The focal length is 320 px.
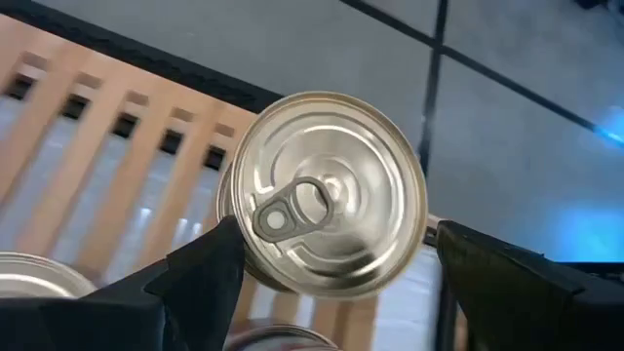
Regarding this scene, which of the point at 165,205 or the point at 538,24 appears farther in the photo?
the point at 538,24

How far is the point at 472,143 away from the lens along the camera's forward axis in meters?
1.617

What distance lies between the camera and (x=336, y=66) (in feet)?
4.695

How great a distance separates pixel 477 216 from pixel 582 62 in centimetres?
159.7

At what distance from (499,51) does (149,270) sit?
7.521 feet

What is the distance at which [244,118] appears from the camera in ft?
0.676

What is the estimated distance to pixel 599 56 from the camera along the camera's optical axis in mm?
2248

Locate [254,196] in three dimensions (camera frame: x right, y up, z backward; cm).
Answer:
(-2.0, -0.7, -10.3)

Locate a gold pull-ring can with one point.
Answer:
(327,190)

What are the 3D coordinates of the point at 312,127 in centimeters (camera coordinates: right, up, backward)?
(-0.1, 1.7, -11.3)

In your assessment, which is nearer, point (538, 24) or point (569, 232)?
point (569, 232)

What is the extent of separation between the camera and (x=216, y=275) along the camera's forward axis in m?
0.077

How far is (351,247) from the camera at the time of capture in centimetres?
10.9

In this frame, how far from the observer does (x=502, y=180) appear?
1629 millimetres

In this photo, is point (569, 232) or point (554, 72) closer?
point (569, 232)

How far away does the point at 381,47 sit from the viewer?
1557 mm

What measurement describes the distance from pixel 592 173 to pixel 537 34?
969 mm

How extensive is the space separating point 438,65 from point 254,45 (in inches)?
38.83
